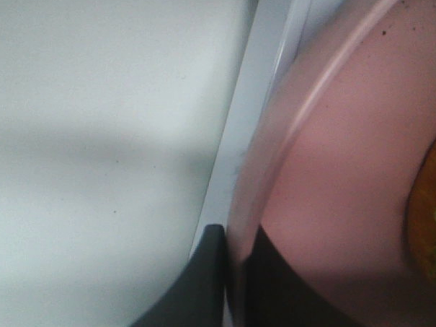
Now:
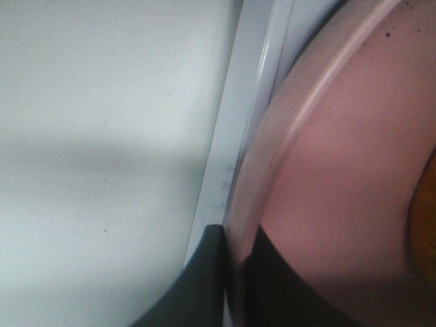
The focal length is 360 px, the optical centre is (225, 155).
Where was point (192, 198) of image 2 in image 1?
[197, 191]
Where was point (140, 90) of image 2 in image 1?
[146, 78]
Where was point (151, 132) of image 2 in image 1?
[157, 122]
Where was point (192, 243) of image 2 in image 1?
[197, 237]
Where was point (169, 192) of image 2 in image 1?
[174, 184]
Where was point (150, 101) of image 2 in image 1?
[157, 89]
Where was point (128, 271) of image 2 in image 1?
[131, 265]
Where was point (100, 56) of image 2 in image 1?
[105, 41]
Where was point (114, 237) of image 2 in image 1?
[117, 230]
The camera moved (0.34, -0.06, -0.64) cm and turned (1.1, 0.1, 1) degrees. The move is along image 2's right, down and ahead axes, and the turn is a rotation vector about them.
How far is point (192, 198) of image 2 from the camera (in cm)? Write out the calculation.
In image 1: (197, 191)
Lens distortion: small
Without the rotation = (197, 191) rotated by (-1.1, -0.1, -1) degrees = (197, 198)
Shift in x = 197 - 192 = 5 px, too small to triangulate
Estimated depth ≈ 18.5 cm
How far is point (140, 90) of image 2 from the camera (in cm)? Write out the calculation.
In image 1: (146, 78)
Lens distortion: small
Without the rotation = (146, 78) rotated by (-1.1, -0.1, -1) degrees = (144, 87)
Shift in x = 144 - 140 = 4 px, too small to triangulate
Estimated depth ≈ 16.4 cm
